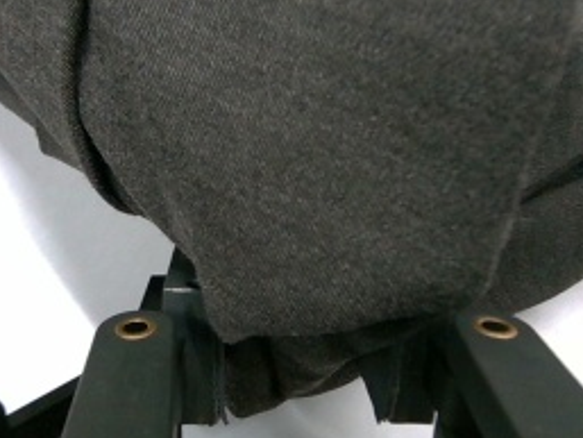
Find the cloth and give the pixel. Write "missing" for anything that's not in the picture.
column 309, row 114
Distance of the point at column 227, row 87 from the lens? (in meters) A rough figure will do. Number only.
0.07
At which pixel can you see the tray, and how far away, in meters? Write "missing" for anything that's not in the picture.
missing
